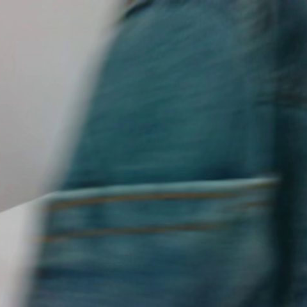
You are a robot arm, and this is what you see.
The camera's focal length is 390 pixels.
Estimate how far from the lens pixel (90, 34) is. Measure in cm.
55.1 cm
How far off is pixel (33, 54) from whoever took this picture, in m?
0.601 m
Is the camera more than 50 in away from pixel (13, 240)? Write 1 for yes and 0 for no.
0
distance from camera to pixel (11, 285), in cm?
42.9 cm
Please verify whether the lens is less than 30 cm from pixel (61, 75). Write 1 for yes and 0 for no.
0
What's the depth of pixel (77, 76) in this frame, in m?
0.583 m
